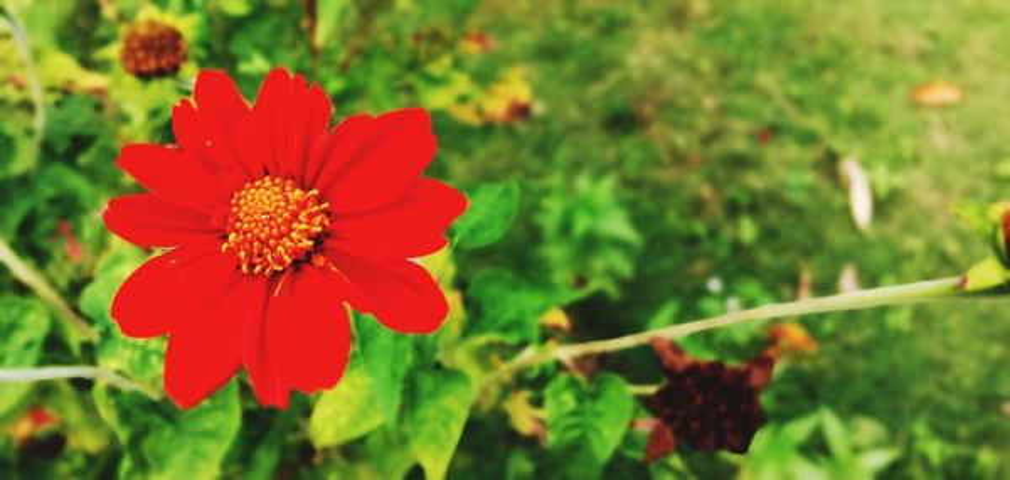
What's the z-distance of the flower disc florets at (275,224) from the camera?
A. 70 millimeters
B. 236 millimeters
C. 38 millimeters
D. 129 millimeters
B.
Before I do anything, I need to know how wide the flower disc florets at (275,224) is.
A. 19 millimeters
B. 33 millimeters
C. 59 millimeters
A.
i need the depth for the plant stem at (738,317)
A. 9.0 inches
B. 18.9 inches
A.
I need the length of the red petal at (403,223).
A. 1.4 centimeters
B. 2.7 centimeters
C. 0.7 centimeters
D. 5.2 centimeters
B.
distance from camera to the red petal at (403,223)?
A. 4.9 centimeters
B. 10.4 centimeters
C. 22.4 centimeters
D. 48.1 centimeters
C.
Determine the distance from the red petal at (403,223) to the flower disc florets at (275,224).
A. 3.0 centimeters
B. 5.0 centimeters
A.
